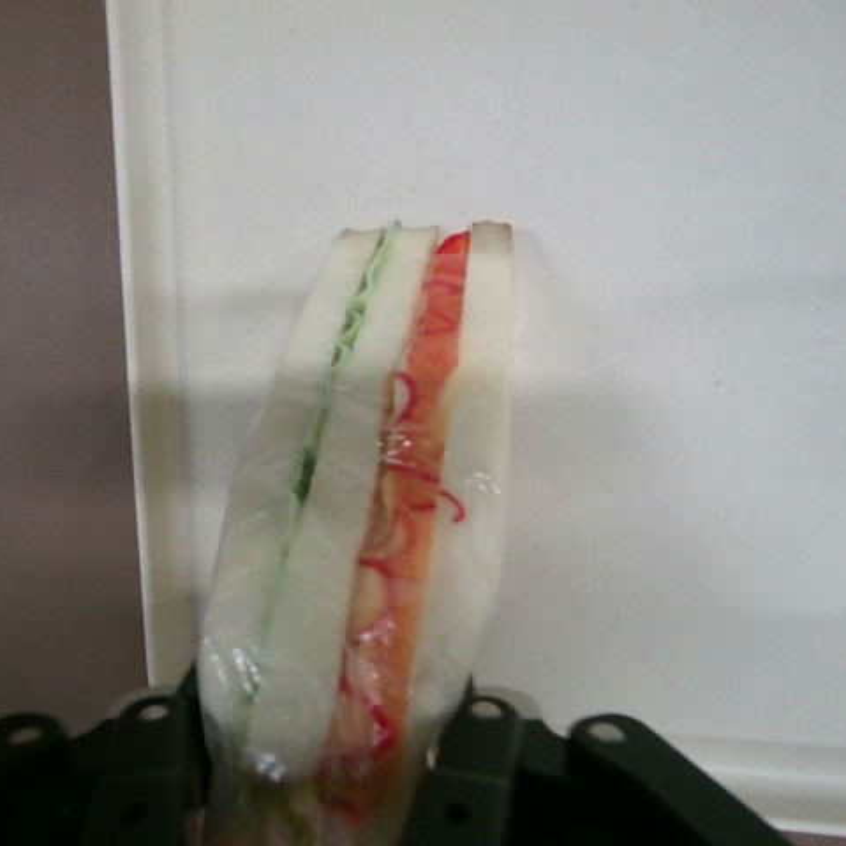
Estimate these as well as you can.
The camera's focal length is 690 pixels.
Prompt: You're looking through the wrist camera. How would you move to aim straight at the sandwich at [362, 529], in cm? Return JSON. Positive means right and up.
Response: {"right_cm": 0.6, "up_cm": 4.0}

